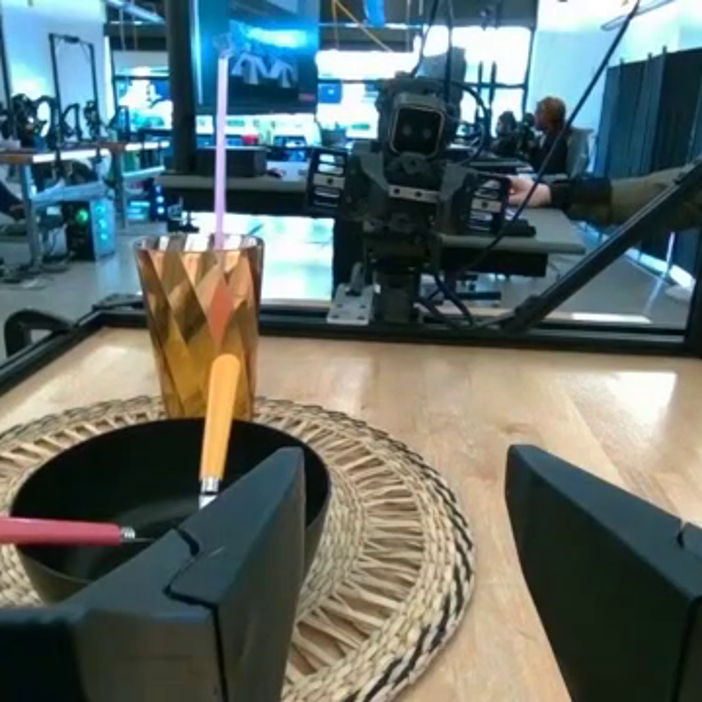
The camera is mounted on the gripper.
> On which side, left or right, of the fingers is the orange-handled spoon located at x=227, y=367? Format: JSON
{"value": "left"}
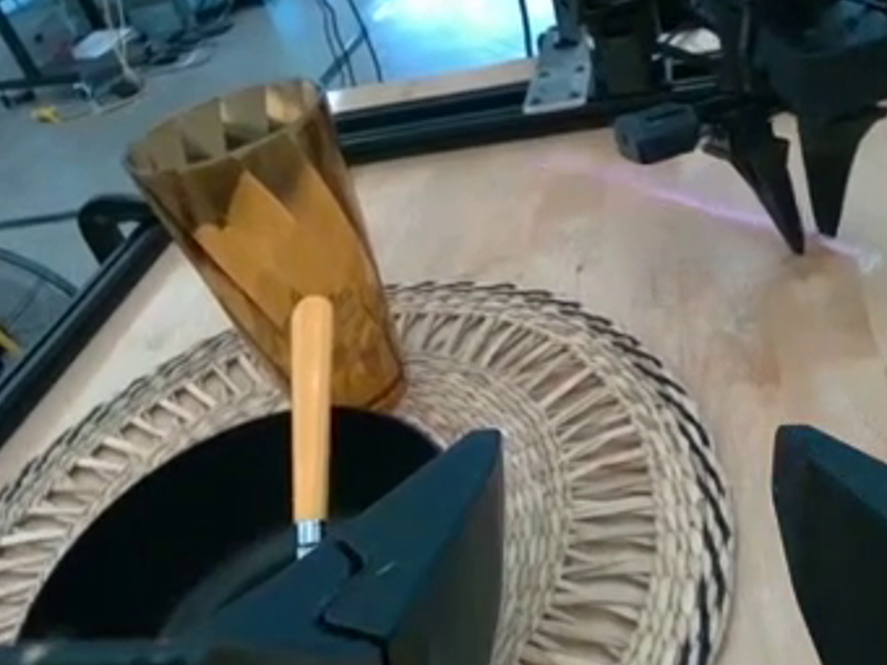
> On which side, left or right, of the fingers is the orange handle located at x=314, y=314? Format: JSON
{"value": "left"}
